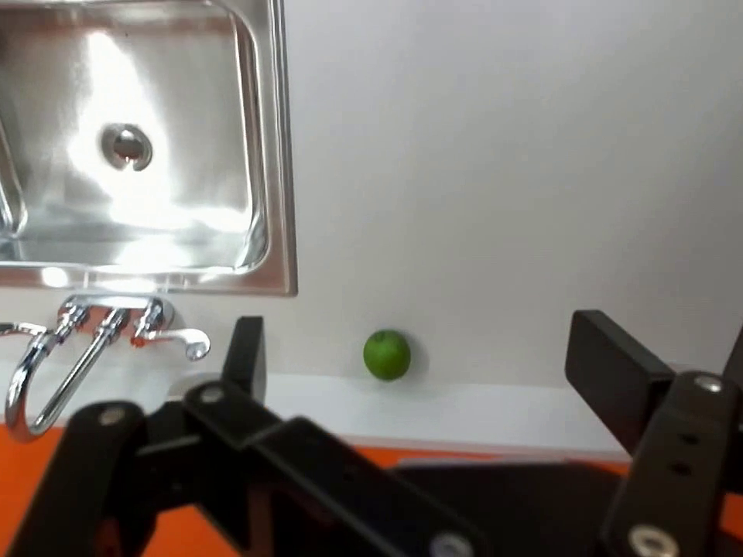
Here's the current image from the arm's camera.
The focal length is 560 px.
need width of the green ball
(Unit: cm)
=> Approx. 6cm.
